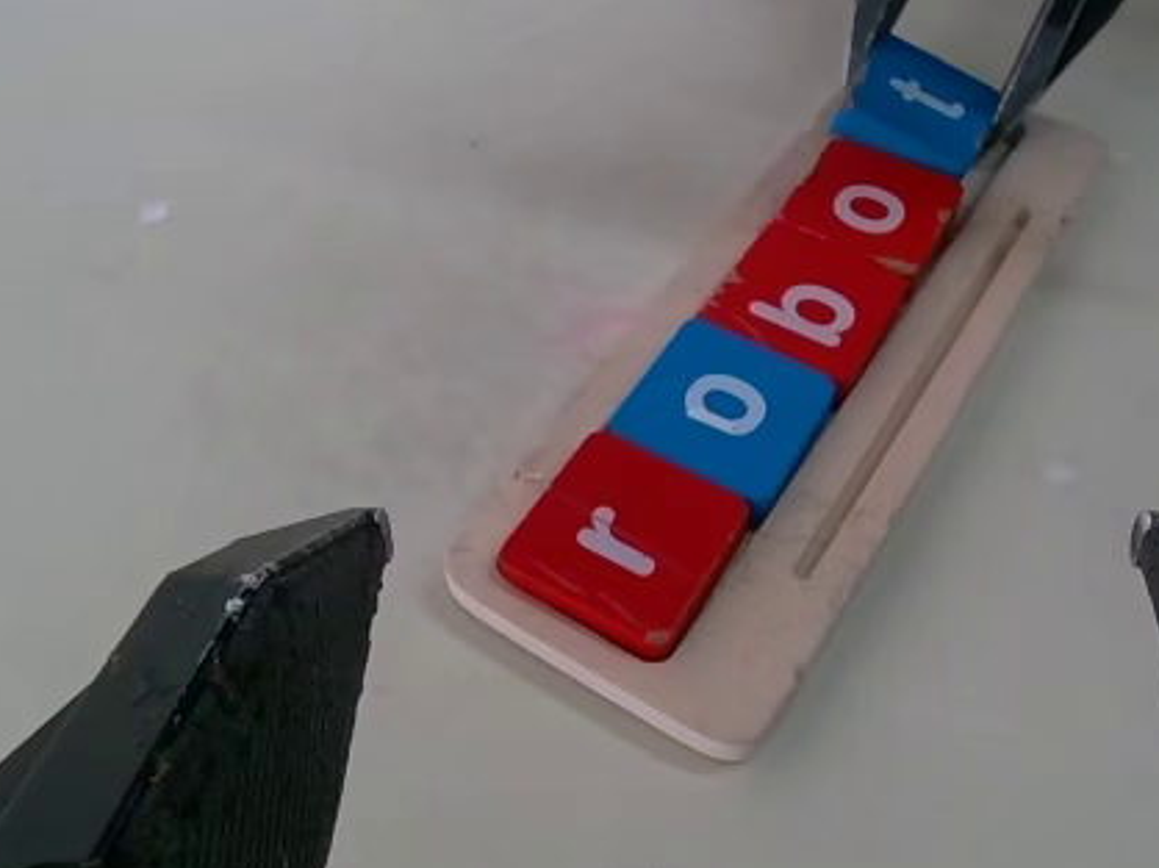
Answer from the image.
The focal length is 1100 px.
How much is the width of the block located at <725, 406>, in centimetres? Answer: The block located at <725, 406> is roughly 3.2 cm across.
